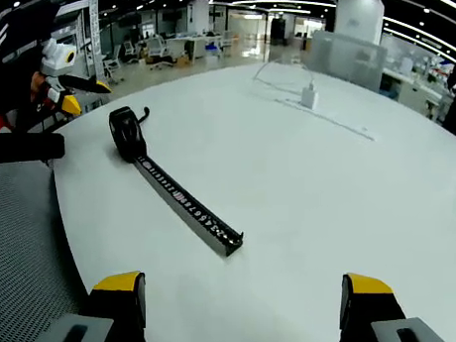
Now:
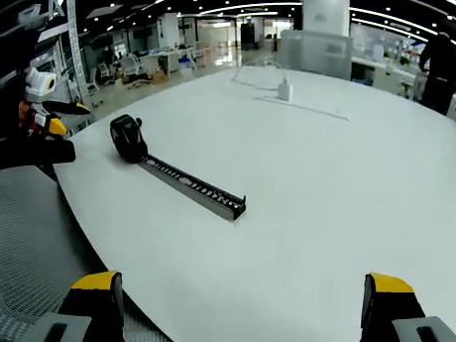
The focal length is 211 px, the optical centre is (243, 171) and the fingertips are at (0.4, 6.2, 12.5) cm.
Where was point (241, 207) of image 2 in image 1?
[236, 243]
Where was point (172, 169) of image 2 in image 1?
[168, 178]
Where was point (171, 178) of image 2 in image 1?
[165, 191]
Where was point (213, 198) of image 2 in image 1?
[206, 226]
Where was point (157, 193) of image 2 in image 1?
[149, 205]
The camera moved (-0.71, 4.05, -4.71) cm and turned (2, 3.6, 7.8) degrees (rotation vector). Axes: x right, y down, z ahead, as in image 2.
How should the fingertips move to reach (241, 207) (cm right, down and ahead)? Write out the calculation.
In image 1: (236, 243)
Lens distortion: small
Without the rotation = (236, 243) rotated by (-2, -3.6, -7.8) degrees = (233, 253)
Shift in y = 253 - 207 = 46 px
Pixels from centre = 253 - 171 = 82 px
Depth = (focal length * move down - pixels from centre * move ahead) / shift = (211 * 4.05 - 82 * (-4.71)) / 46 = (854.55 - (-386.22)) / 46 = 1240.77 / 46 = 27.0 cm
Right of the camera = (x - centre x) * depth / focal length = (241 - 243) * 27.0 / 211 = -0.3 cm
Down from the camera = (y - centre y) * depth / focal length = (207 - 171) * 27.0 / 211 = 4.6 cm
Offset = (right, down, depth) - fingertips = (-0.3, 4.6, 27.0) - (0.4, 6.2, 12.5) = (-0.7, -1.6, 14.5) cm
Between the fingers? no
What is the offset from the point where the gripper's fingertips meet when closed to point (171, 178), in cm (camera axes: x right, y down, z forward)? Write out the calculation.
In image 1: (165, 191)
Lens distortion: small
Without the rotation = (165, 191) rotated by (-2, -3.6, -7.8) degrees = (153, 211)
Shift in y = 211 - 178 = 33 px
Pixels from centre = 211 - 171 = 40 px
Depth = (focal length * move down - pixels from centre * move ahead) / shift = (211 * 4.05 - 40 * (-4.71)) / 33 = (854.55 - (-188.4)) / 33 = 1042.95 / 33 = 31.6 cm
Right of the camera ≈ -11.1 cm
Down from the camera ≈ 1.1 cm
Offset = (right, down, depth) - fingertips = (-11.1, 1.1, 31.6) - (0.4, 6.2, 12.5) = (-11.5, -5.1, 19.1) cm
Between the fingers? no
